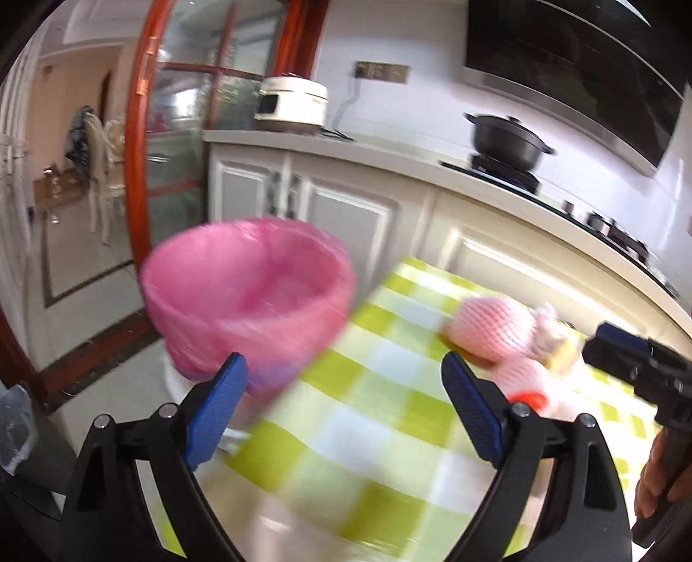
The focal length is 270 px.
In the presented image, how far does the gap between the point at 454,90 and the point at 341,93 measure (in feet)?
1.698

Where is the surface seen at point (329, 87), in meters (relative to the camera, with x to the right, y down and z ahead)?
(-0.076, -0.937, 1.018)

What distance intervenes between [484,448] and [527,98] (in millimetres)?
1103

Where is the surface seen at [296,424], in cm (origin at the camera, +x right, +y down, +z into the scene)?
(-4.4, 12.4, 21.1)

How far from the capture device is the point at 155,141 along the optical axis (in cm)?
67.6

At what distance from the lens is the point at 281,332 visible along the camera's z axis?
8.62 inches

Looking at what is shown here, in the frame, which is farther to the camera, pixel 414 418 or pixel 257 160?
pixel 257 160

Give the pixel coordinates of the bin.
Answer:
(247, 294)

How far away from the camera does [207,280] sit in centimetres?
36.9

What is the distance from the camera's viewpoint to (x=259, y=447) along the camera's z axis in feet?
0.598

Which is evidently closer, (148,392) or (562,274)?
(562,274)

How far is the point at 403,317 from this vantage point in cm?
37.4

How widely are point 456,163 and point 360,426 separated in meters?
1.010

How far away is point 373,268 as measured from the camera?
660 mm

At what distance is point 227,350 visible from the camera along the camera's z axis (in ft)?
0.677

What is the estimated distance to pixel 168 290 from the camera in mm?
283

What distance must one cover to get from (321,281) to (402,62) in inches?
43.27

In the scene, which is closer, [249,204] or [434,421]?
[434,421]
